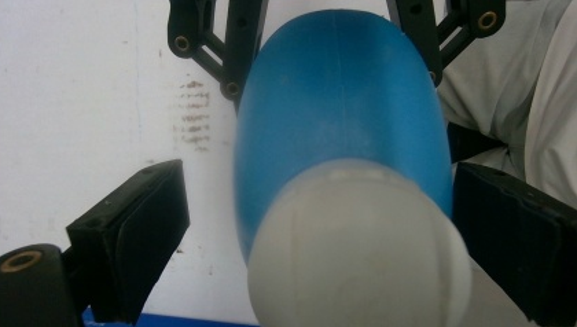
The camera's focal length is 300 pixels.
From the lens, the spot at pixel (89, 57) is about 31.1 cm away.
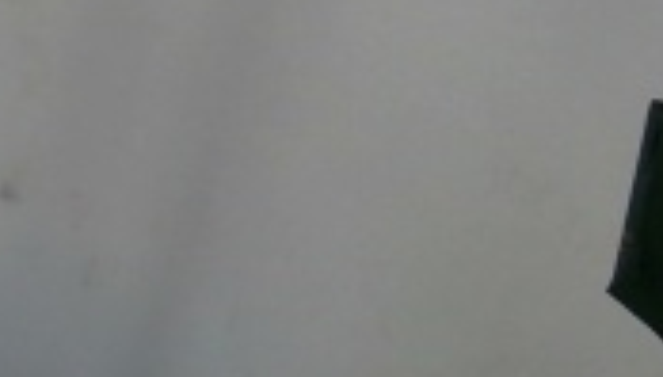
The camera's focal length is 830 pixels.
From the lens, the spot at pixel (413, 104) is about 28.9 cm away.
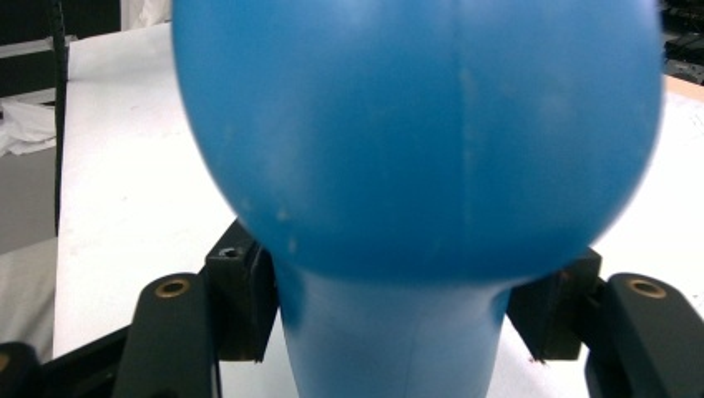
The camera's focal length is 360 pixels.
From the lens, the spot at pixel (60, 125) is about 40.4 cm away.
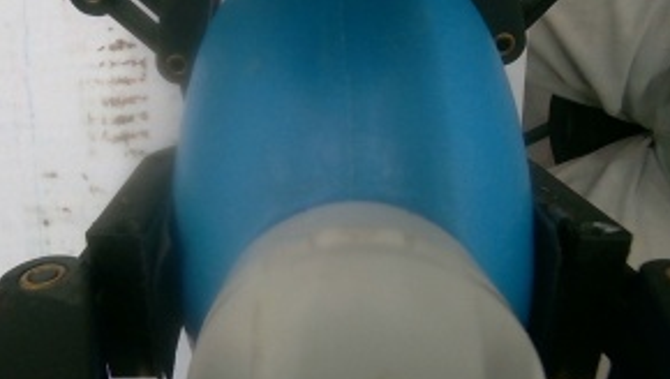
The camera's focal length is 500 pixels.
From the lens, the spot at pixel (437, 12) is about 7.5 cm away.
